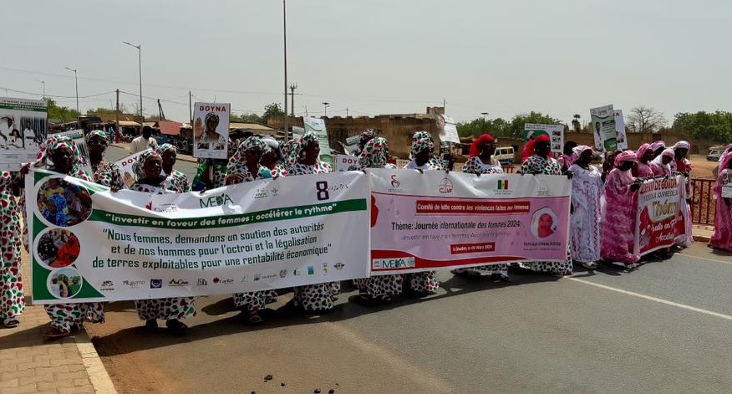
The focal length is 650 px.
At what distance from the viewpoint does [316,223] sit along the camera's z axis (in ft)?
23.1

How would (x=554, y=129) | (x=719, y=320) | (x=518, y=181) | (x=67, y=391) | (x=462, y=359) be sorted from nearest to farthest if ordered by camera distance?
(x=67, y=391)
(x=462, y=359)
(x=719, y=320)
(x=518, y=181)
(x=554, y=129)

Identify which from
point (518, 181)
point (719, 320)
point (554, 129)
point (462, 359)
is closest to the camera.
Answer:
point (462, 359)

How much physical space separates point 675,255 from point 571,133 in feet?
153

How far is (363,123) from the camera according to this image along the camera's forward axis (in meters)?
57.5

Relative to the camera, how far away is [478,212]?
8402 mm

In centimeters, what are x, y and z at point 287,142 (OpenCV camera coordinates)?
(-100, -70, 831)

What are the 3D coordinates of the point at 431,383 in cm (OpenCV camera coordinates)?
(51, 146, 505)

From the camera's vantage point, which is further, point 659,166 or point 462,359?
point 659,166

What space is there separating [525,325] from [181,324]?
3467mm

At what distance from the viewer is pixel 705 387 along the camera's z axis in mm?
4952

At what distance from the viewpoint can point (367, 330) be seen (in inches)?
256

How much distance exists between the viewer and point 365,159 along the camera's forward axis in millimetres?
7896

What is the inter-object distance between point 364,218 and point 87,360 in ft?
10.8

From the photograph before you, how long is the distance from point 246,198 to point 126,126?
73703mm

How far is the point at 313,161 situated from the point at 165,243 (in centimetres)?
193

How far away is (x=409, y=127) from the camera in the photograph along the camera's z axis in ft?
168

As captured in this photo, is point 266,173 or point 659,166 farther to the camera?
point 659,166

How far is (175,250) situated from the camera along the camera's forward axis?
6.20m

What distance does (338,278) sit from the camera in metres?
7.13

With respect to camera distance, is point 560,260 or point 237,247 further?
point 560,260

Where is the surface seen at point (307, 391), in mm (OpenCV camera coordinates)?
(-445, 1485, 4916)

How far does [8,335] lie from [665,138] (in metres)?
60.7
